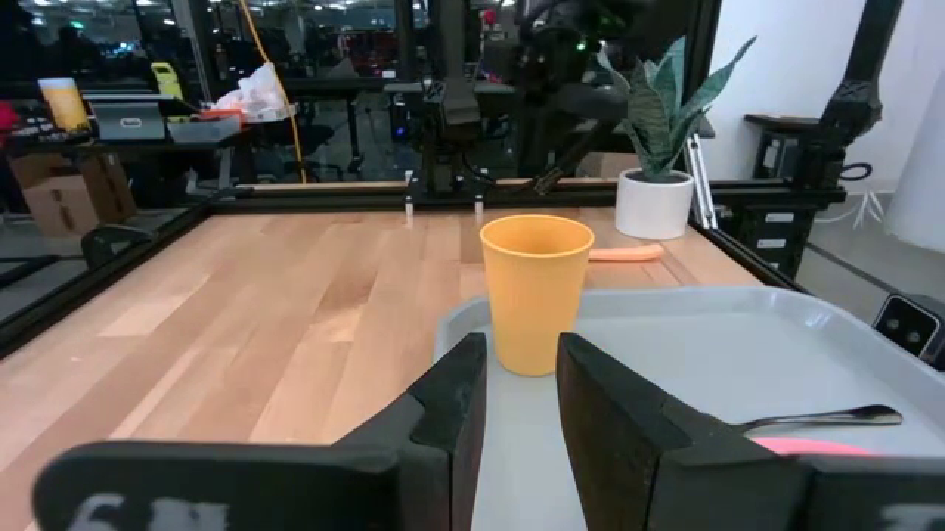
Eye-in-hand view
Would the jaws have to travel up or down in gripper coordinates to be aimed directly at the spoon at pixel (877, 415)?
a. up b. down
b
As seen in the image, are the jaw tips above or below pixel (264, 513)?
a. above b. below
a
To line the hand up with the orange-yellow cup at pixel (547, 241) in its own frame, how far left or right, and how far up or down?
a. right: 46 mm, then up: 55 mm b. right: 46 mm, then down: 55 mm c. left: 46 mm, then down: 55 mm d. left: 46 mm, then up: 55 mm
b
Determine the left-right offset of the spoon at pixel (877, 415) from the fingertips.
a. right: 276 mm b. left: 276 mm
a
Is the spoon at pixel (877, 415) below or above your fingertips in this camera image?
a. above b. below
b
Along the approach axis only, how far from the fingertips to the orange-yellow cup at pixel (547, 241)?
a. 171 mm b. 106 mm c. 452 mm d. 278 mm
d
